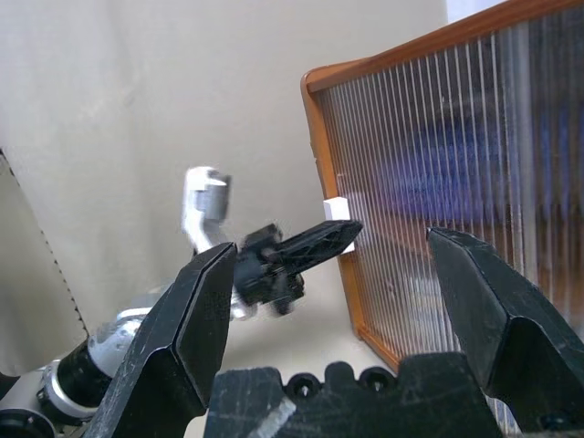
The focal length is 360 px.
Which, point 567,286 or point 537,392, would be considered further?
point 567,286

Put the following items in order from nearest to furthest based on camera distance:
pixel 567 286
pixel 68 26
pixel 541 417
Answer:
pixel 541 417, pixel 567 286, pixel 68 26

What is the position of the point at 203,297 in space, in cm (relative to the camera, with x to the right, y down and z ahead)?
(-1.9, 1.8, 8.2)

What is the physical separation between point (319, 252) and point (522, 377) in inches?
9.70

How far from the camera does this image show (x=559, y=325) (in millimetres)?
64

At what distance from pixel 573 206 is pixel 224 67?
624mm

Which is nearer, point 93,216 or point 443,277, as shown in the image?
point 443,277

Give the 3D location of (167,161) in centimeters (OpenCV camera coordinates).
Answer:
(-22.8, -10.9, 67.4)

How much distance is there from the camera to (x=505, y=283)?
7.4 cm

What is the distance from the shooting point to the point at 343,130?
360mm

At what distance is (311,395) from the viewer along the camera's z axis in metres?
0.062

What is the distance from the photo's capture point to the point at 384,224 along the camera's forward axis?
337 millimetres

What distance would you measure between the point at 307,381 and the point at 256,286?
0.754 feet

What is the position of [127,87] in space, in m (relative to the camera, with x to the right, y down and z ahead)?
(-0.284, -0.233, 0.623)

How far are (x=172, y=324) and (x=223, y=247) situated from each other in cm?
3.7

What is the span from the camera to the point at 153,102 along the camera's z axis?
0.643 metres

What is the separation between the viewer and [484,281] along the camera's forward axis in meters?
0.075

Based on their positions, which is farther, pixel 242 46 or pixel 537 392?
pixel 242 46

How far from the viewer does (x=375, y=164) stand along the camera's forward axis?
32.2cm

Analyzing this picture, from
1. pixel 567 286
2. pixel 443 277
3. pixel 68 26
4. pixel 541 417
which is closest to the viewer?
pixel 541 417

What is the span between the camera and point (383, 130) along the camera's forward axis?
0.966 feet

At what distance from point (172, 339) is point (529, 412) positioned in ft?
0.227
